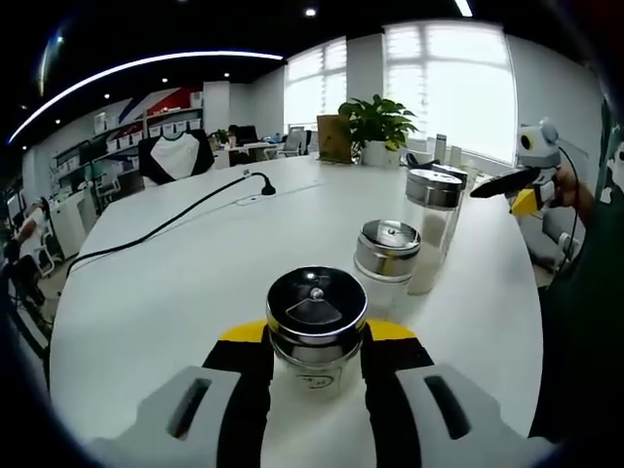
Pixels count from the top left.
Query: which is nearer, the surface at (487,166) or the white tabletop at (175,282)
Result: The white tabletop at (175,282).
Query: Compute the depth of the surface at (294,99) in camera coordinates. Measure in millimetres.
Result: 3424 millimetres.
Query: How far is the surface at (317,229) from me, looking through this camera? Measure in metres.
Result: 0.329 metres.
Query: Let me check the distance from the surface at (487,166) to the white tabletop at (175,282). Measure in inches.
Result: 99.2 inches.
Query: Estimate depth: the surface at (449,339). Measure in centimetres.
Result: 13.7 centimetres.
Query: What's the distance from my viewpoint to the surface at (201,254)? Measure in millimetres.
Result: 255 millimetres.
